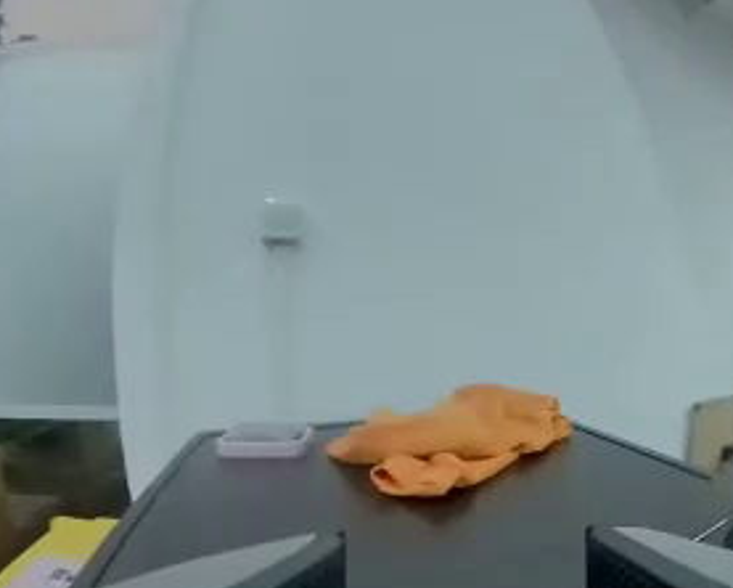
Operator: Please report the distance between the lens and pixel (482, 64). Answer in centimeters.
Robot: 105.3
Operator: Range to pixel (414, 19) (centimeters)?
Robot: 103.3
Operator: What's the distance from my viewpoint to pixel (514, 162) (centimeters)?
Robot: 104.7
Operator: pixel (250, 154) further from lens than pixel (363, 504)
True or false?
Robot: True
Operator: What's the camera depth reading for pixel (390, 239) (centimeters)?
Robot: 99.0
